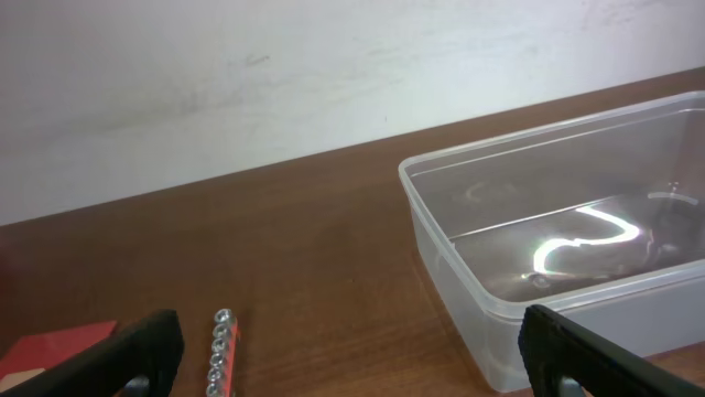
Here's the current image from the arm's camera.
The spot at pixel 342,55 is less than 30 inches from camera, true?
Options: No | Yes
Yes
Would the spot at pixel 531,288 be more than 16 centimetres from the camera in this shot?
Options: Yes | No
Yes
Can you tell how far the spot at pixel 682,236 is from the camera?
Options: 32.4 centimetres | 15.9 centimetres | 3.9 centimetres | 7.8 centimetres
32.4 centimetres
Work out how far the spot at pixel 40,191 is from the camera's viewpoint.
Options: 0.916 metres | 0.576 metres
0.576 metres
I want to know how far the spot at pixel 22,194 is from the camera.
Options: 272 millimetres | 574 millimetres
574 millimetres
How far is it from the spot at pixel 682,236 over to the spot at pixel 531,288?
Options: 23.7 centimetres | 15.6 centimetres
15.6 centimetres
